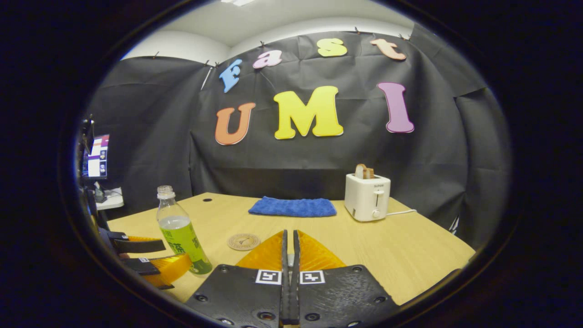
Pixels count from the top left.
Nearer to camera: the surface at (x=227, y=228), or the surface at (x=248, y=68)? surface at (x=227, y=228)
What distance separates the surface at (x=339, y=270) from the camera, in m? 0.065
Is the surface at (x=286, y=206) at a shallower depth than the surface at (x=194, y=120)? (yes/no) Yes
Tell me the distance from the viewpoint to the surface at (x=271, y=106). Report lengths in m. 0.765
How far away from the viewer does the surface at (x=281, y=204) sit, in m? 0.609
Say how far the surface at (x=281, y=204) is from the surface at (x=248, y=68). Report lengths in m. 1.134
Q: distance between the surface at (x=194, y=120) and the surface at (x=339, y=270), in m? 1.373
